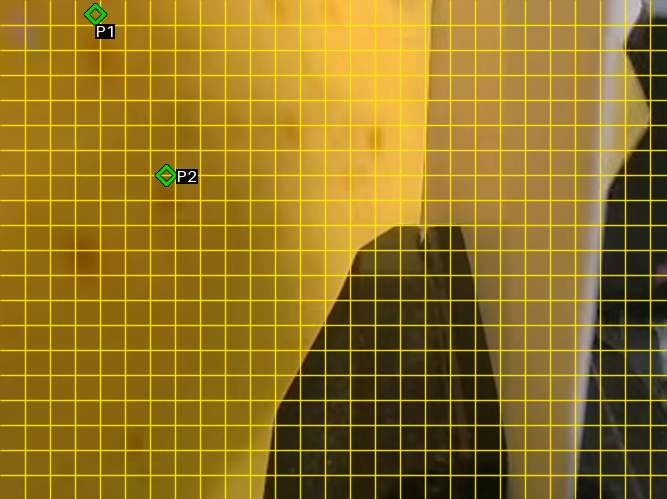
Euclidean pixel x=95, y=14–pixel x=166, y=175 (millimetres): 25
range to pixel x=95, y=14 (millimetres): 108
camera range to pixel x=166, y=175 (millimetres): 115
